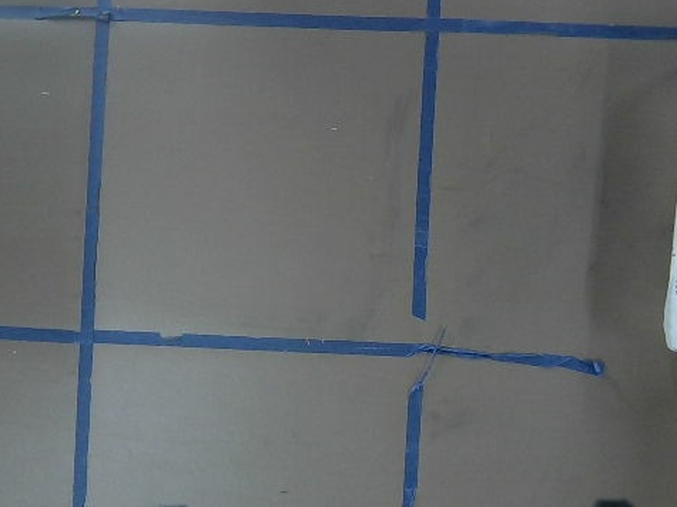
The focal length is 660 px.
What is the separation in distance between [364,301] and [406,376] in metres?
0.064

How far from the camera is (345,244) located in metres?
0.484

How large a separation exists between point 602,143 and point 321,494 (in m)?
0.329

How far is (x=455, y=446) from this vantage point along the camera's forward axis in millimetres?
480

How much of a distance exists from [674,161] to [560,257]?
0.354 ft

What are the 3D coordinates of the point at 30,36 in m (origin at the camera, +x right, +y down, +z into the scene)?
(-0.226, -0.160, 0.491)

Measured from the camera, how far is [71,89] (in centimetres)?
49.0

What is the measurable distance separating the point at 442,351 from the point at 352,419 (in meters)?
0.083

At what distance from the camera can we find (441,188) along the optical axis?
48.5 cm

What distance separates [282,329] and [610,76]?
301 mm

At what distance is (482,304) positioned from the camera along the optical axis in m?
0.482

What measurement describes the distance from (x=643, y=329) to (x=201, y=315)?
1.060 feet

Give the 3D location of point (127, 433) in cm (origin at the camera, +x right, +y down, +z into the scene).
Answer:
(-15.6, 13.3, 48.3)

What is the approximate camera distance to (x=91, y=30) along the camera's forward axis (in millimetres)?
491

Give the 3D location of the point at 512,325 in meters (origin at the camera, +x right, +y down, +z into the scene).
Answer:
(0.127, 0.053, 0.481)

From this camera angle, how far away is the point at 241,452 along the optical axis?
0.482 meters

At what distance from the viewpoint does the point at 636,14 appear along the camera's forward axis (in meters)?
0.486

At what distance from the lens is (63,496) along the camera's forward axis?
482mm
